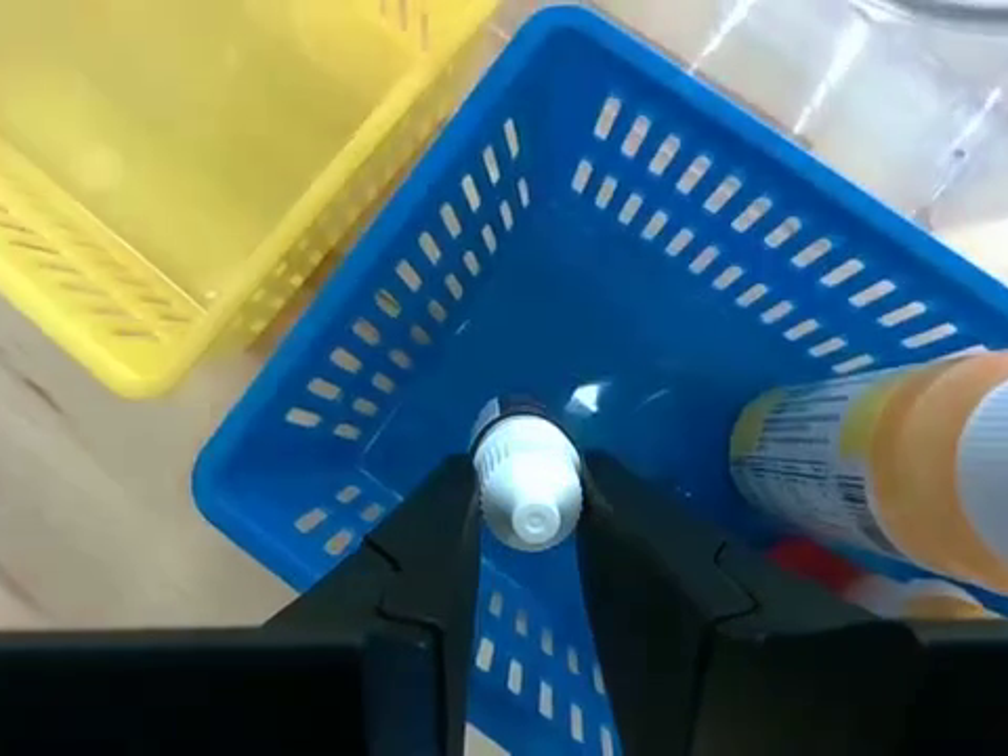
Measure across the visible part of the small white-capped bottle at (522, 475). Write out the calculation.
Physical span ≈ 1.5 cm
Edge pixels: (477, 475), (580, 475)
Span in pixels = 580 - 477 = 103 px
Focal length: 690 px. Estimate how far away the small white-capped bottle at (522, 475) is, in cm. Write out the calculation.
Distance = focal length · physical span / span in pixels = 690 · 1.5 / 103 = 10.0 cm
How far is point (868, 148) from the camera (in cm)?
17.8
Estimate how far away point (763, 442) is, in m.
0.15
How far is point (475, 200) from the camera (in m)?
0.14
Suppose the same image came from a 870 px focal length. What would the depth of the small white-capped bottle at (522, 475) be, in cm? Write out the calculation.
Distance = focal length · physical span / span in pixels = 870 · 1.5 / 103 = 12.7 cm
